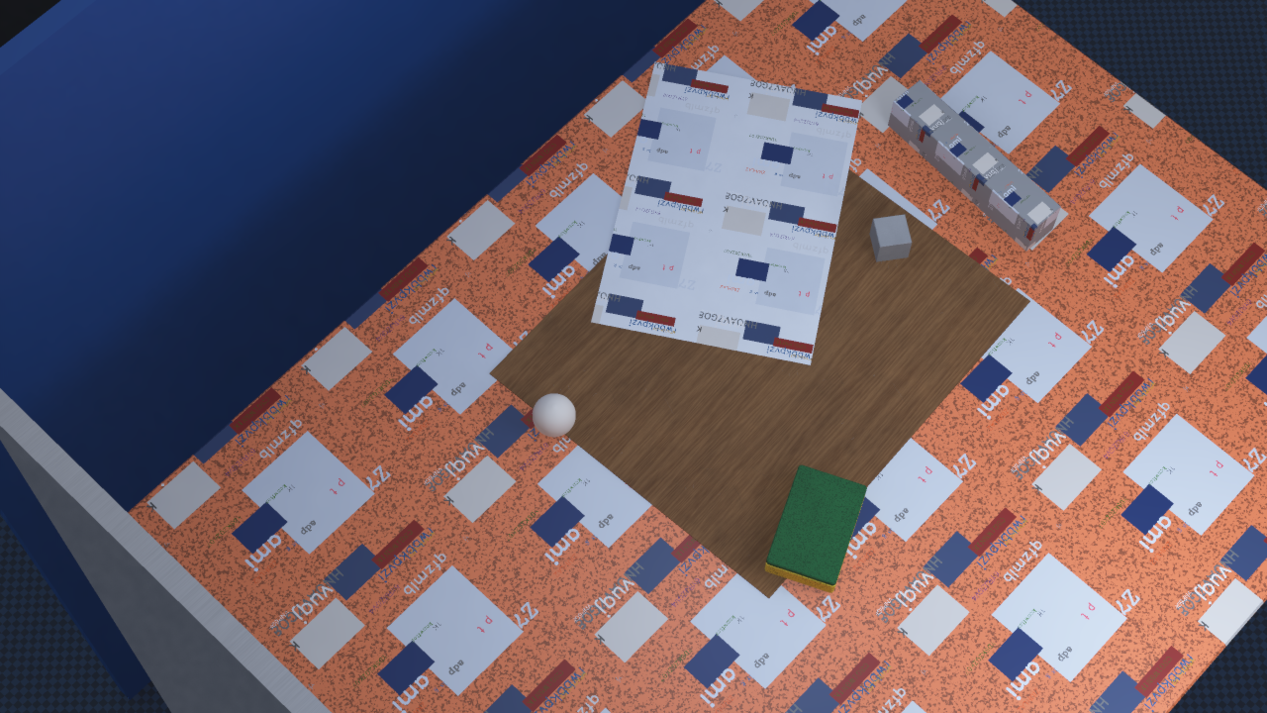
Q: I need the actual distance from the point at (1215, 231) to the ball seen at (553, 415), not the on-screen one. Use feet. No need to be exact. Reply in plain English.
A: Best guess: 2 ft.
Q: the block seen at (890, 238) further than 12 ft from cam
A: Nope.
Q: what is distance of the ball seen at (553, 415) to the camera
Use feet. No need to be exact. Reply in plain English.
A: Roughly 6 ft.
Q: I need the actual distance from the sponge seen at (816, 529) to the point at (982, 57), not the on-screen one. Use feet. No need to be exact. Reply in plain English.
A: Estimated: 2 ft.
Q: Checking: how far is the sponge seen at (816, 529) from my camera right now, in feet? No need to be exact. Reply in plain English.
A: About 6 ft from the camera.
